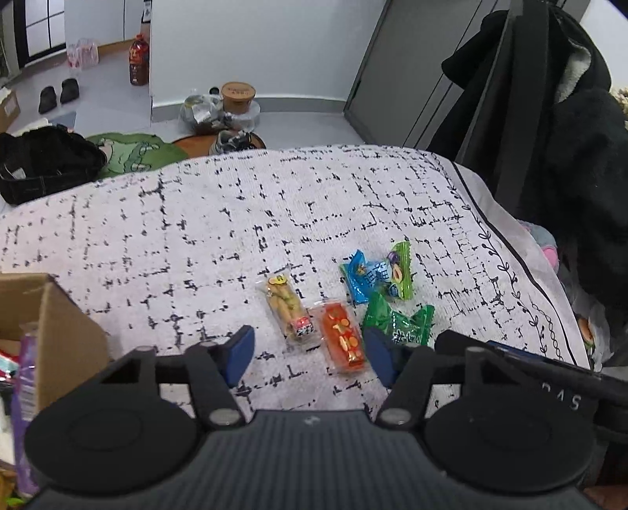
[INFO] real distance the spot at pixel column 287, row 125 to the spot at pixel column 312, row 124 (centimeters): 12
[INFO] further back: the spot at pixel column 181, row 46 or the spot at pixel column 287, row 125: spot at pixel column 287, row 125
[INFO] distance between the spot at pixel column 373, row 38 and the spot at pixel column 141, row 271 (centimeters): 136
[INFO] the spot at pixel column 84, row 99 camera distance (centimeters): 101
